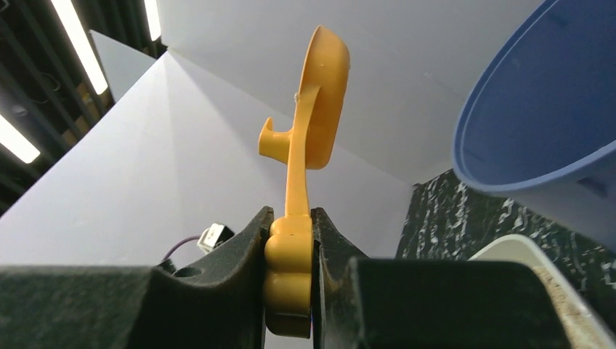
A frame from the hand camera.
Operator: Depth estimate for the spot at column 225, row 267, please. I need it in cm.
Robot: 7.9 cm.
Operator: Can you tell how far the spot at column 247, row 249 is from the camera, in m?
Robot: 0.094 m.
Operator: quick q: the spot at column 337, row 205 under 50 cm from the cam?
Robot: No.
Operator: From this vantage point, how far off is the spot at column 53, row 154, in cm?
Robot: 239.3 cm.
